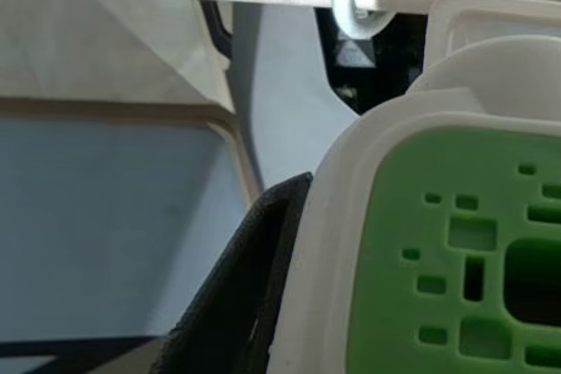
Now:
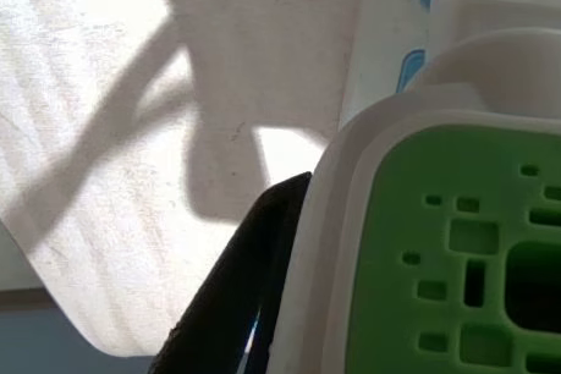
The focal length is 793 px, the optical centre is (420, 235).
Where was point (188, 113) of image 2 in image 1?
out of view
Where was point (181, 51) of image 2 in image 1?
out of view
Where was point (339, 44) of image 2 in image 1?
out of view
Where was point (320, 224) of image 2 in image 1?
on the gripper
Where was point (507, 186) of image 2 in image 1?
moved
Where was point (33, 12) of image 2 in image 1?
out of view
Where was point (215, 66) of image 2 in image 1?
out of view
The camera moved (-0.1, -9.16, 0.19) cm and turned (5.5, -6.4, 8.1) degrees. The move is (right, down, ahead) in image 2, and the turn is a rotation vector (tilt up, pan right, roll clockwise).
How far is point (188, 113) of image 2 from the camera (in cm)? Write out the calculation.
In image 1: out of view, so can't triangulate
Estimated depth ≈ 21.2 cm
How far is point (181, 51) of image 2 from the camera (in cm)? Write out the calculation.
In image 1: out of view, so can't triangulate
Estimated depth ≈ 20.0 cm
